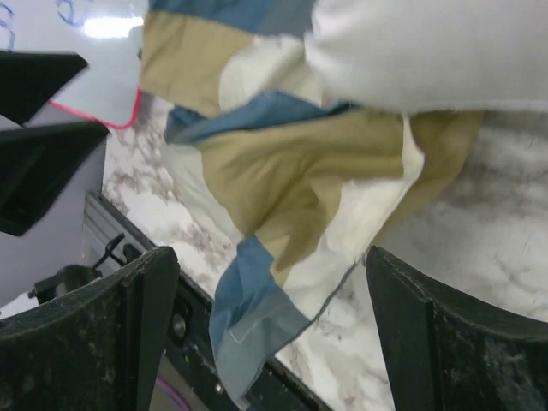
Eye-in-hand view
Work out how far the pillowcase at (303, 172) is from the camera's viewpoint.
11.1 inches
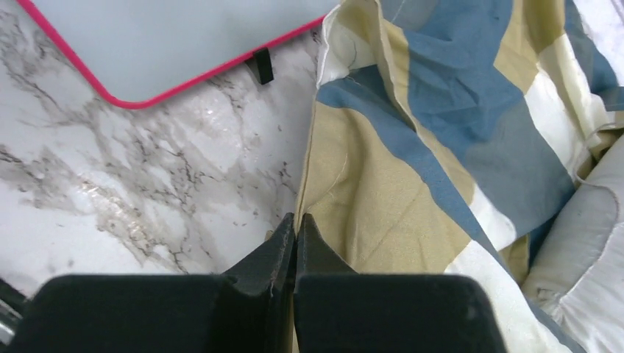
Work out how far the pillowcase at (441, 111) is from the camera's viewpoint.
11.7 inches
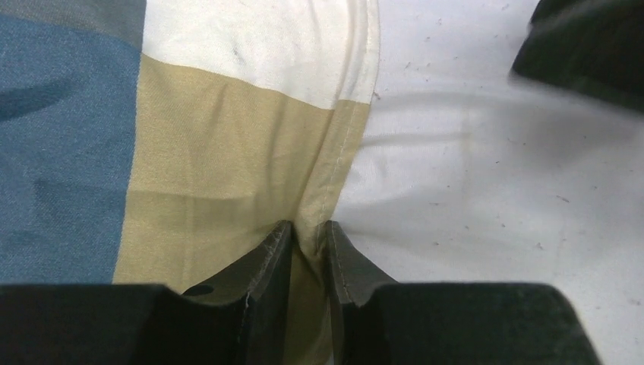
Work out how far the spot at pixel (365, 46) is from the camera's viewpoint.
5.6 inches
